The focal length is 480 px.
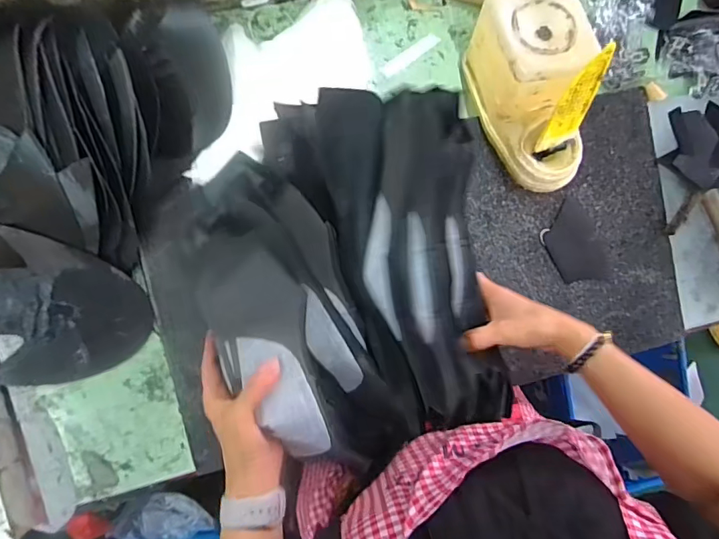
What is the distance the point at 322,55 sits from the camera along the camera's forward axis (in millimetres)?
577

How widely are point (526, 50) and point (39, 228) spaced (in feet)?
1.72

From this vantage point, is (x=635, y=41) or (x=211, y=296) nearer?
(x=211, y=296)

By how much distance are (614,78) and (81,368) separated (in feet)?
2.45

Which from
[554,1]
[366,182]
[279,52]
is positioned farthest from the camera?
[279,52]

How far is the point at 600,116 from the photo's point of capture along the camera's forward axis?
579mm

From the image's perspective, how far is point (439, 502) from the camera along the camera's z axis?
0.28 m

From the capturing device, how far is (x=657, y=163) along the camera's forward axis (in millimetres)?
593

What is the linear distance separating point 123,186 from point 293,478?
1.382ft

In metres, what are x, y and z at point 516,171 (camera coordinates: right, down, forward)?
(0.182, -0.113, 0.533)

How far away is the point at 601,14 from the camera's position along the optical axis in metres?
0.59

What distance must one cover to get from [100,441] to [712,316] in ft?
2.65

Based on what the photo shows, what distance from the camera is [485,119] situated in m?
0.55

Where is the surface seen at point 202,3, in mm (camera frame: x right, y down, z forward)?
(-171, -293, 540)

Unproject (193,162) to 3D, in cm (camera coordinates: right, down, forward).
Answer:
(-18.3, -11.9, 54.8)

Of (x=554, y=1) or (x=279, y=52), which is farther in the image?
(x=279, y=52)

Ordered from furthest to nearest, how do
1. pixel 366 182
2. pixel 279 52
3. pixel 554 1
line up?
pixel 279 52 > pixel 554 1 > pixel 366 182

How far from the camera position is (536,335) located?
1.500 ft

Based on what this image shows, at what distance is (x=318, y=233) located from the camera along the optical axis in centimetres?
43.7

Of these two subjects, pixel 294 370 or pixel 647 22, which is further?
pixel 647 22

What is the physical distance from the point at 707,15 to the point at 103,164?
0.76 meters

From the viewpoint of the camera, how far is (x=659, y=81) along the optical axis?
600 millimetres

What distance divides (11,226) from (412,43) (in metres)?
0.48
